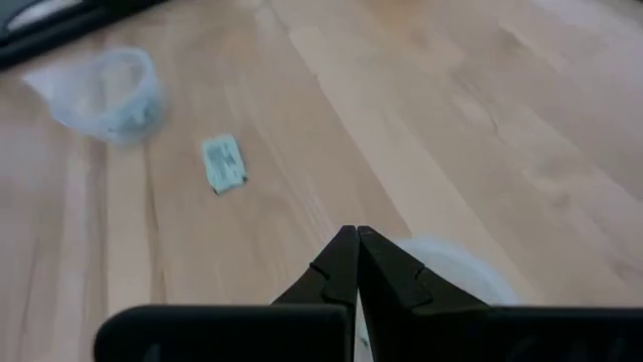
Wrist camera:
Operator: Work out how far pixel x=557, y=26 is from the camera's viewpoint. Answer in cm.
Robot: 30.0 cm
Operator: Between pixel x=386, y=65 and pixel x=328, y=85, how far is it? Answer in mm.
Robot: 61 mm
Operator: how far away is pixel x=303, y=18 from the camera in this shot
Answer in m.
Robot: 0.391 m
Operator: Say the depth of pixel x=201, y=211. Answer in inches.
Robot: 10.8 in
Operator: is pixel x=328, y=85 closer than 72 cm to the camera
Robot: yes
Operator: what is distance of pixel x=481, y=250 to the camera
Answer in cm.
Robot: 21.3 cm
